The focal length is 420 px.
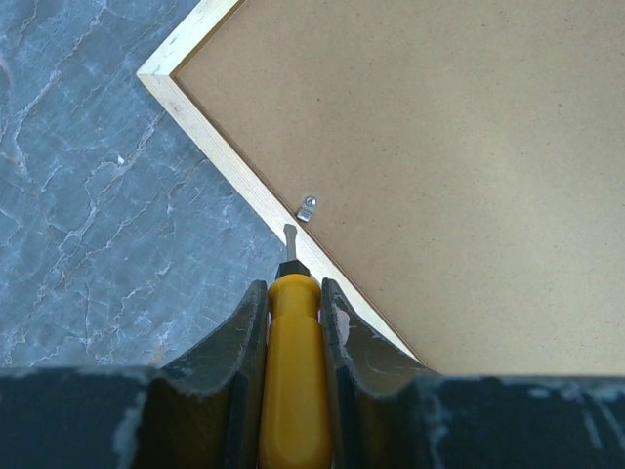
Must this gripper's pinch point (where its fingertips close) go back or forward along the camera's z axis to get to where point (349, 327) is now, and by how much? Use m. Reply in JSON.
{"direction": "back", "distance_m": 0.050}

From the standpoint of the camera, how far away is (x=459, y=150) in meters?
0.243

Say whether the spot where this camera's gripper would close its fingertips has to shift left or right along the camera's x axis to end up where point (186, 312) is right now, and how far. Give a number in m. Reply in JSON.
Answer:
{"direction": "left", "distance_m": 0.082}

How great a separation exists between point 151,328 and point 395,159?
0.203 metres

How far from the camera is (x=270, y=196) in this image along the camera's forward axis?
259 mm

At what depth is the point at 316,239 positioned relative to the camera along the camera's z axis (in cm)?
26.3

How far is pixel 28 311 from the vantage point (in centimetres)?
30.4

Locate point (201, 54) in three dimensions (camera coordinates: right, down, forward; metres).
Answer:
(-0.066, -0.107, 0.249)

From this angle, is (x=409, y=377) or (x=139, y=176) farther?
(x=139, y=176)

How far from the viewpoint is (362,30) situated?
0.237 m

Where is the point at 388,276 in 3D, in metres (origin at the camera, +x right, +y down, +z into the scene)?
(0.047, 0.026, 0.262)

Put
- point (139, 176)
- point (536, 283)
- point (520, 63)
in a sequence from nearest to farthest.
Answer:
point (520, 63) → point (536, 283) → point (139, 176)

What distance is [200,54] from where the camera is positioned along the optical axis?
249mm

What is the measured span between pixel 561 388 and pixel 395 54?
9.20 inches

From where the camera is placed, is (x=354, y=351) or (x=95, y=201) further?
(x=95, y=201)

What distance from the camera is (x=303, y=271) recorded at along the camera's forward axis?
0.457 ft

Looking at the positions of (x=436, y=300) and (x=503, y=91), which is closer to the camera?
(x=503, y=91)

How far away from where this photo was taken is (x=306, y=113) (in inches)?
9.77

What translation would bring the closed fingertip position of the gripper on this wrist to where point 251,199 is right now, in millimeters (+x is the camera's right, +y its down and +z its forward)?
(-32, -40, 111)

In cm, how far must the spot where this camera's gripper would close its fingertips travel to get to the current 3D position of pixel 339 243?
11.5

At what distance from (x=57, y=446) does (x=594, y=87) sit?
0.279 meters

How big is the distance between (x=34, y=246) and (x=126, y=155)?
0.099 meters

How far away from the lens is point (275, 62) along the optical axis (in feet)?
0.803

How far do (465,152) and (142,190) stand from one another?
0.667 feet

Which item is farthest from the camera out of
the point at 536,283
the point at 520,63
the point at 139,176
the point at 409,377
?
the point at 139,176

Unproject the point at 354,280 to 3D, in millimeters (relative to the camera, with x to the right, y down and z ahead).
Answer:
(26, 29, 265)

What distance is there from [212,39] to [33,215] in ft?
0.571
